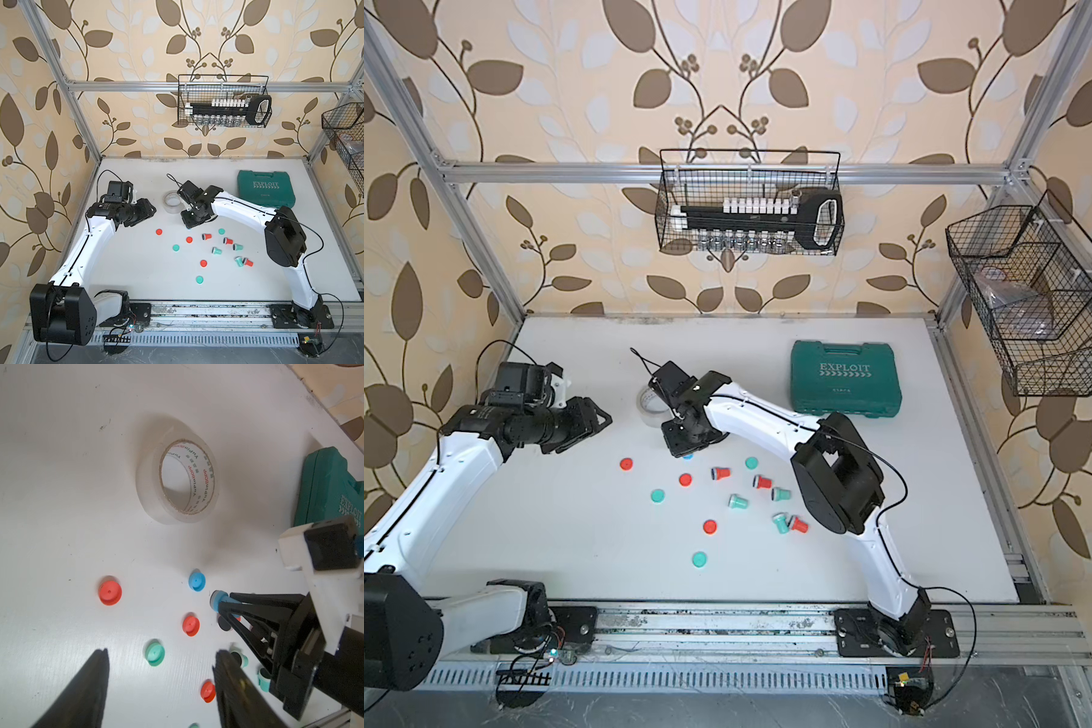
the tape roll at <147, 490> side relative to gripper (left/right): left
lens-to-tape roll at <147, 490> distance: 9 in
